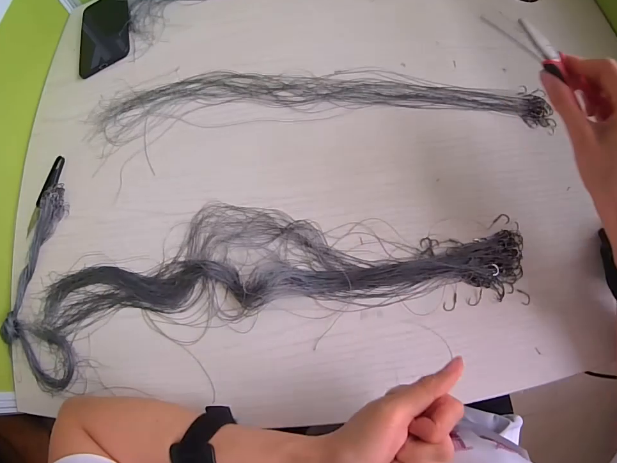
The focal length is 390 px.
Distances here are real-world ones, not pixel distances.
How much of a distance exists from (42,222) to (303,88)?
1.048 ft

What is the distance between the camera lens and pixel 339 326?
310 millimetres

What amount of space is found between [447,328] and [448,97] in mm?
221

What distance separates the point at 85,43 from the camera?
44.1 centimetres

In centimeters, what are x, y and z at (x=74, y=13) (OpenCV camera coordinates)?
(-38.0, -34.8, 47.6)

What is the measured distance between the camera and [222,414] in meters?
0.274

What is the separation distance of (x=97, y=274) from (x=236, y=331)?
158 millimetres

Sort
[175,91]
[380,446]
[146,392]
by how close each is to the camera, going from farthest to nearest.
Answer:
[175,91]
[146,392]
[380,446]

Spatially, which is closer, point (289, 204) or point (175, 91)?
point (289, 204)

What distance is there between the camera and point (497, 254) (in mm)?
300

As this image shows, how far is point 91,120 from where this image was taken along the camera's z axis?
1.322ft

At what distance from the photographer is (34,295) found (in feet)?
1.154

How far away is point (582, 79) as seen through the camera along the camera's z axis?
0.741 ft

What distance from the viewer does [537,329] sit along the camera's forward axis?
0.291m

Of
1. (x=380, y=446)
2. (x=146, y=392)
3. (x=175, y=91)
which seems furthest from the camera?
(x=175, y=91)

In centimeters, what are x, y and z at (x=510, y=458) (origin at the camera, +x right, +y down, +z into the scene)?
(14.2, 16.3, 22.0)

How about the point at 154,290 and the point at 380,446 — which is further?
the point at 154,290

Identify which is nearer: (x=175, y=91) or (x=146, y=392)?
(x=146, y=392)

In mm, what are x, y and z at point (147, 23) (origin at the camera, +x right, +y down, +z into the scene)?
(-219, -278, 441)

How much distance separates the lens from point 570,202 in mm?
311

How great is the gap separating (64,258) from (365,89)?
0.359m

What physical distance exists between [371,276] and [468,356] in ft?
0.348

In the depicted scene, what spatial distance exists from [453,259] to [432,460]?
16.1cm
